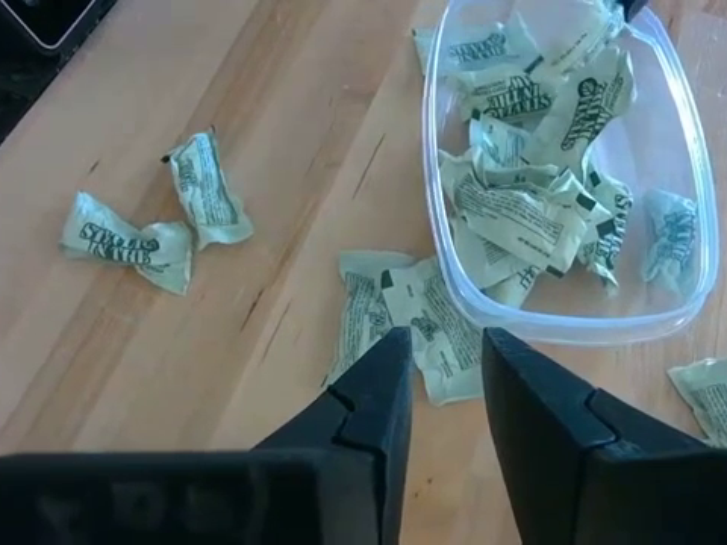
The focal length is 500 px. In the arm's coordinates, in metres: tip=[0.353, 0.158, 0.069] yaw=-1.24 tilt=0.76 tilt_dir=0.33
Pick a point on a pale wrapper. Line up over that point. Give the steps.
Pale wrapper: at (421, 308)
Spot straight below the gripper: (438, 404)
Offset right in the image ≈ -0.007 m
Offset up in the image ≈ 0.036 m
Image right, in the arm's axes = (cos(yaw), sin(yaw)) = (cos(-1.24), sin(-1.24)) = (0.325, -0.946)
Image up, in the arm's axes = (-sin(yaw), cos(yaw)) = (0.946, 0.325)
Move = offset right × image right + offset up × image up = -0.007 × (0.325, -0.946) + 0.036 × (0.946, 0.325) = (0.032, 0.018) m
Goal = tip + move = (0.353, 0.158) + (0.032, 0.018) = (0.385, 0.176) m
Length of the move = √(0.032² + 0.018²) = 0.037 m
Lined up before the move (within 0.02 m)? 0.037 ≥ 0.02, so no
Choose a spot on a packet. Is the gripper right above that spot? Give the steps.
Packet: at (102, 239)
Spot straight below the gripper: (438, 404)
Offset right in the image ≈ -0.130 m
Offset up in the image ≈ 0.058 m
Image right, in the arm's axes = (cos(yaw), sin(yaw)) = (cos(-1.24), sin(-1.24)) = (0.325, -0.946)
Image up, in the arm's axes = (-sin(yaw), cos(yaw)) = (0.946, 0.325)
Move = offset right × image right + offset up × image up = -0.130 × (0.325, -0.946) + 0.058 × (0.946, 0.325) = (0.013, 0.142) m
Goal = tip + move = (0.353, 0.158) + (0.013, 0.142) = (0.366, 0.300) m
Length of the move = √(0.013² + 0.142²) = 0.143 m
Lined up (within 0.02 m)? 0.143 ≥ 0.02, so no
